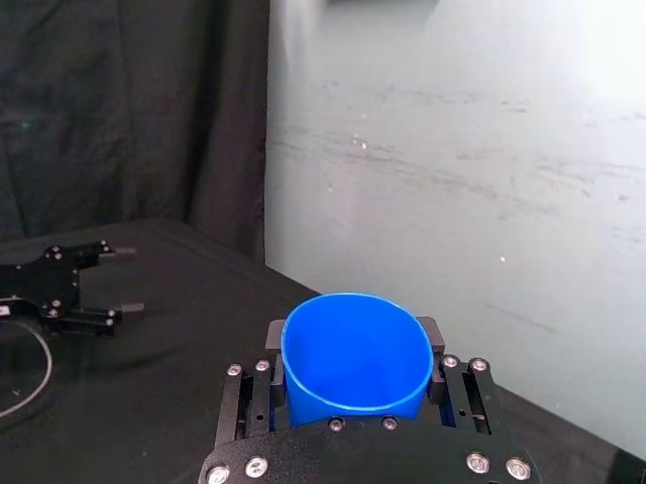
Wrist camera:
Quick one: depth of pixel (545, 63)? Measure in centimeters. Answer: 54.9
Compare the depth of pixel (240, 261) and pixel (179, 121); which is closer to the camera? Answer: pixel (240, 261)
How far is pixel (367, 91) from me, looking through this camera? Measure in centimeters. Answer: 76.7
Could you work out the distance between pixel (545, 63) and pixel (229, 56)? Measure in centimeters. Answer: 57.2
